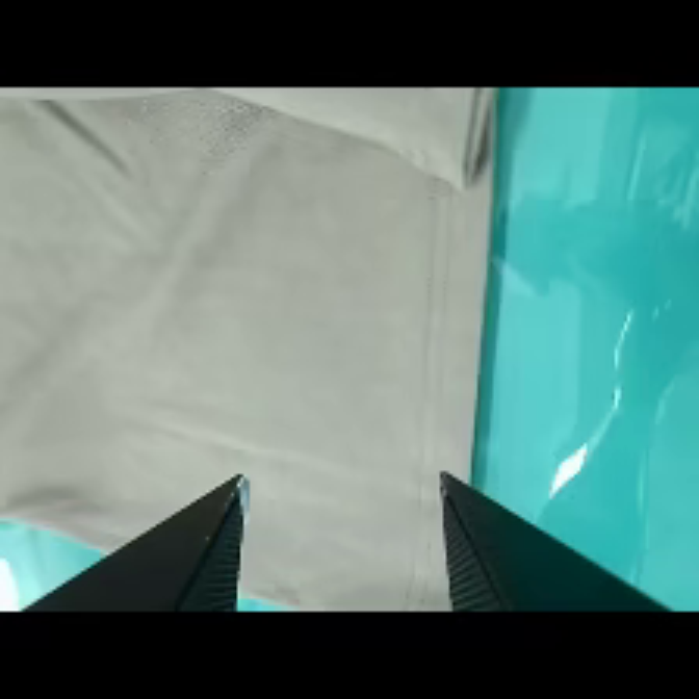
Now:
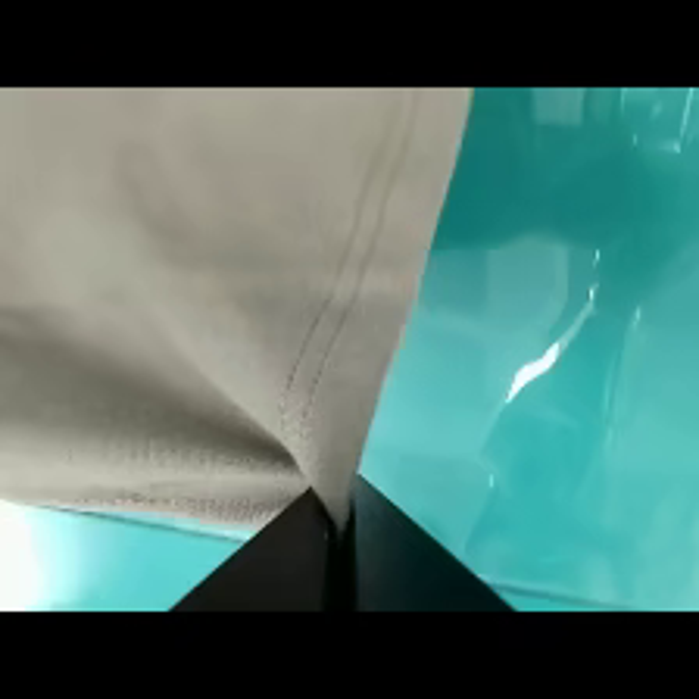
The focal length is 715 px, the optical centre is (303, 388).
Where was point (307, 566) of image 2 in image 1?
on the gripper
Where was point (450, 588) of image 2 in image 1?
on the gripper
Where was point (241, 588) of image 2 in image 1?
on the gripper
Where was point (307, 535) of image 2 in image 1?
on the gripper
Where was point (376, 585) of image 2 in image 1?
on the gripper
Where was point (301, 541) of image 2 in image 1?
on the gripper
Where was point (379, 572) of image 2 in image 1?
on the gripper
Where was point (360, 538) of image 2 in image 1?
on the gripper
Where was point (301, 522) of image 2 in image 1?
on the gripper
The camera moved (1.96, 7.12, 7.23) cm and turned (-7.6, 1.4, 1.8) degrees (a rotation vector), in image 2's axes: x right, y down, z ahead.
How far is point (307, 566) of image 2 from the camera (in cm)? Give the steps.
Match in image 1: it moves with the camera, so can't triangulate
Estimated depth ≈ 11.9 cm
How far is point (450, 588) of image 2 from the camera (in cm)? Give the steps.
Match in image 1: it moves with the camera, so can't triangulate
Estimated depth ≈ 10.8 cm
